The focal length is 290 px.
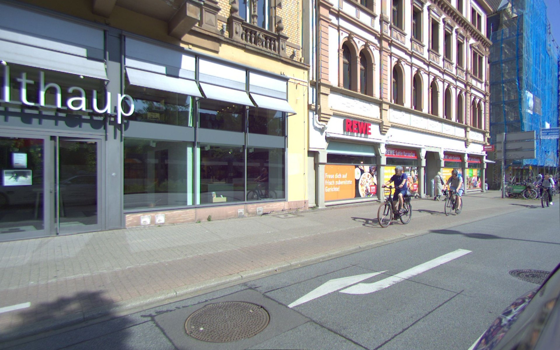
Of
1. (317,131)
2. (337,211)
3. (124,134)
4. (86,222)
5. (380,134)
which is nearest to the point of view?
(124,134)

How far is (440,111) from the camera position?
1936 cm

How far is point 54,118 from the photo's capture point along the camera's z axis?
250 inches

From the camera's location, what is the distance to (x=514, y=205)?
15054mm

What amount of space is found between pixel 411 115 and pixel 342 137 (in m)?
6.74

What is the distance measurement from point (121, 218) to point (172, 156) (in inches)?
113

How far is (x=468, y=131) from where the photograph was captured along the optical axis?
22563mm

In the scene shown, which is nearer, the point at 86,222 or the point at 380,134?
the point at 86,222

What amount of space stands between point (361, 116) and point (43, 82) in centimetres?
1166

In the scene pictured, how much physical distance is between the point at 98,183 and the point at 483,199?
20059mm

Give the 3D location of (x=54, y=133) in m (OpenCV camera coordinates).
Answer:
(-4.85, -0.81, 6.33)

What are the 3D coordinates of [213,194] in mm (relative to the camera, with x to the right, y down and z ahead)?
(-1953, 689, 9076)

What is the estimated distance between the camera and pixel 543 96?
3149cm

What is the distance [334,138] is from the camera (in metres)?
12.6

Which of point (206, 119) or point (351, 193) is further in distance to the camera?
point (351, 193)

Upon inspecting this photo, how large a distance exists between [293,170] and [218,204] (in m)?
3.43

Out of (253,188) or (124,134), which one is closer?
(124,134)

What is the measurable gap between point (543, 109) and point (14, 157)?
43.4 meters

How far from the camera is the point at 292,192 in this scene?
1094 centimetres

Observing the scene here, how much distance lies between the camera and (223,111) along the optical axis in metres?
11.1

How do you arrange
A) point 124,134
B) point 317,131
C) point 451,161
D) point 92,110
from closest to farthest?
point 92,110, point 124,134, point 317,131, point 451,161

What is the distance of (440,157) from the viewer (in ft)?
65.0

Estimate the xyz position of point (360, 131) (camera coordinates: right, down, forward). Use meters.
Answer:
(3.99, -1.80, 13.62)
